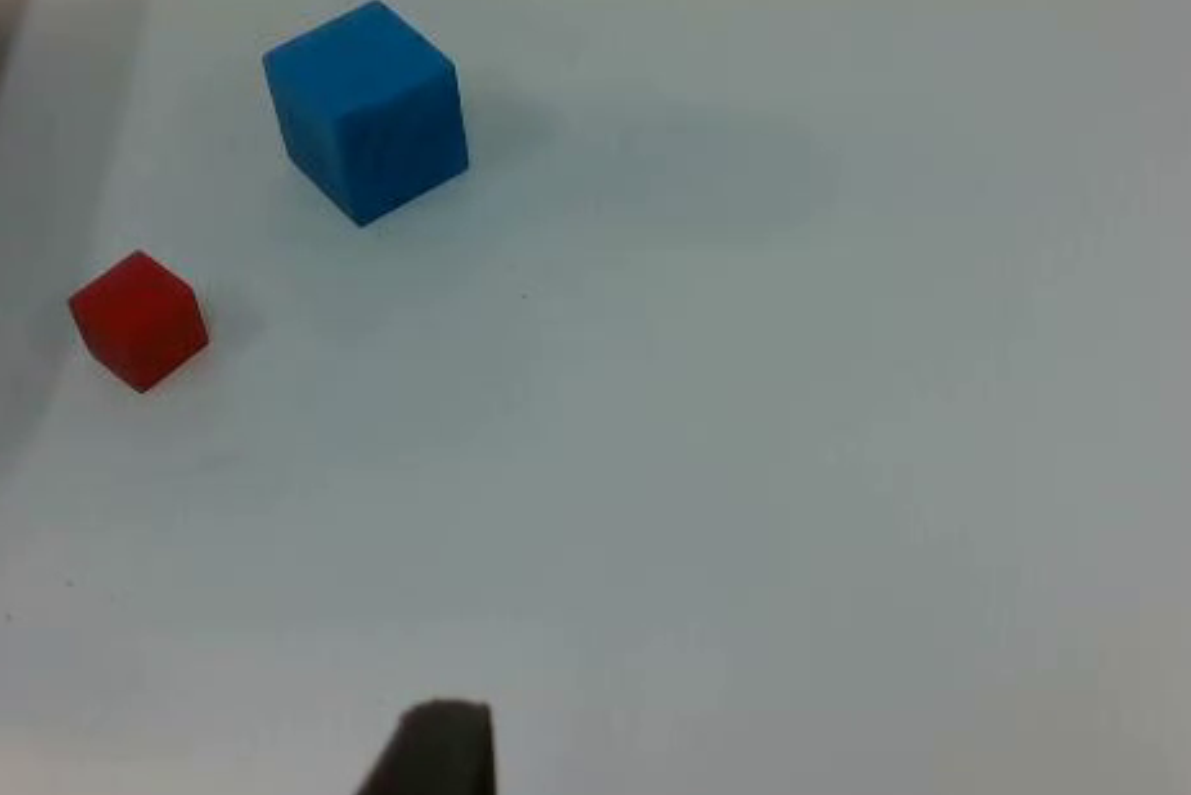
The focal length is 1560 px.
Comparing the small blue cube at (366, 96) with the red block at (137, 315), the longer one in reality is the small blue cube.
In this photo, the way the small blue cube at (366, 96) must go, left or right, to reach the red block at (137, 315) is left.
In this shot, the vertical image direction of the small blue cube at (366, 96) with respect to the red block at (137, 315) is up.
